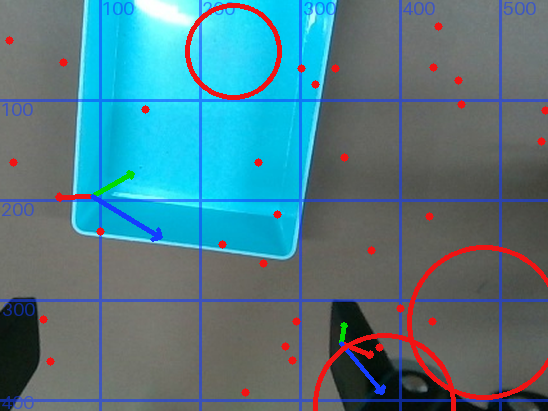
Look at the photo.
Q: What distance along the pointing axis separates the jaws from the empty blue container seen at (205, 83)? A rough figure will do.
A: 438mm
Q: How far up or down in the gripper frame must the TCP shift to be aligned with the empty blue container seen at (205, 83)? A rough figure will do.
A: Up by 92mm
